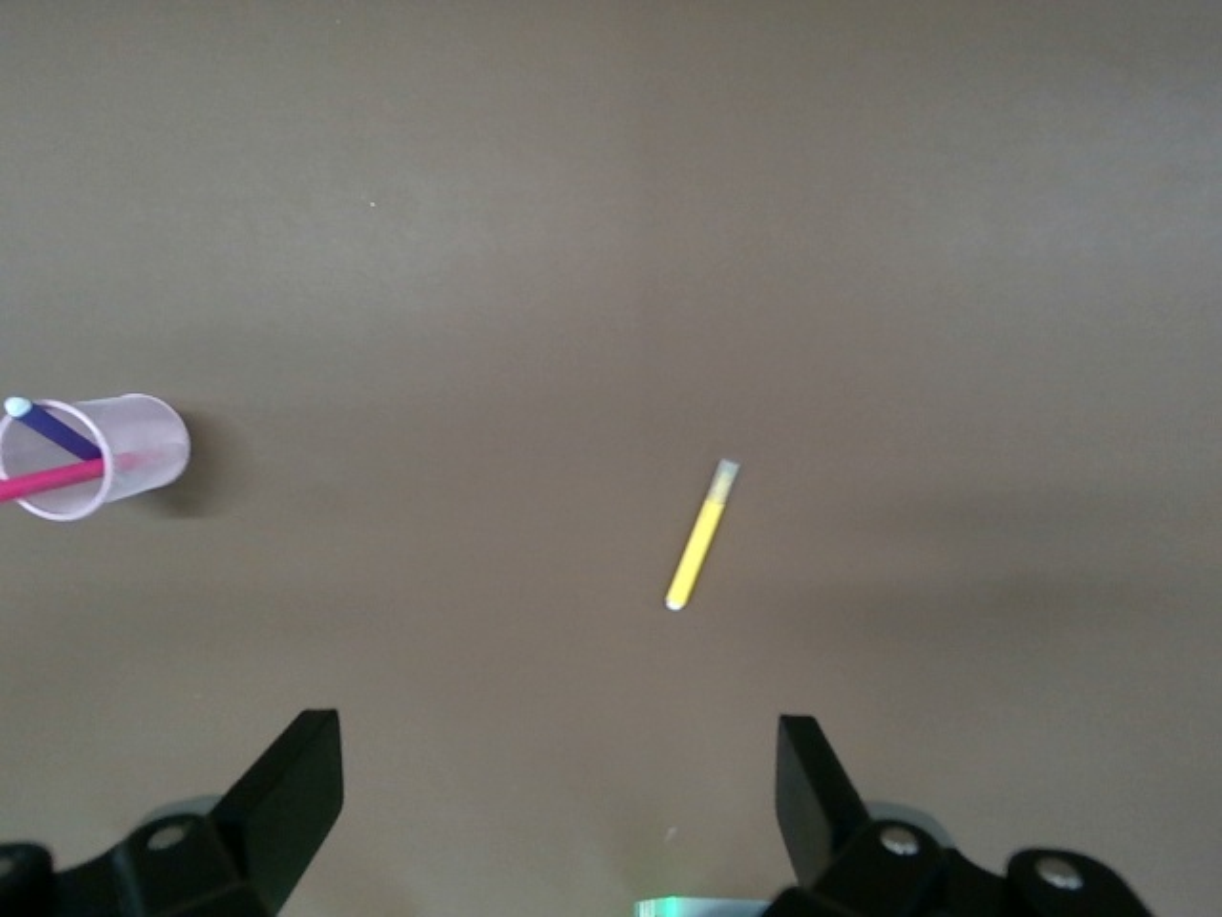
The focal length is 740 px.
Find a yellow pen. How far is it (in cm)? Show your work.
Location: (699, 537)
Edge pixels: (672, 611), (731, 461)
Span in the image = √((731 - 672)² + (611 - 461)²) = 161 px
Actual span ≈ 13.5 cm
Distance from the camera = focal length · actual span / span in the image = 740 · 13.5 / 161 = 62.0 cm
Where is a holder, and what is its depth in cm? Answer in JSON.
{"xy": [115, 457], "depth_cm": 53.9}
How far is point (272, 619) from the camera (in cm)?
65.4
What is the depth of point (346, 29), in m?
0.561
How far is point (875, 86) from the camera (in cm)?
54.2
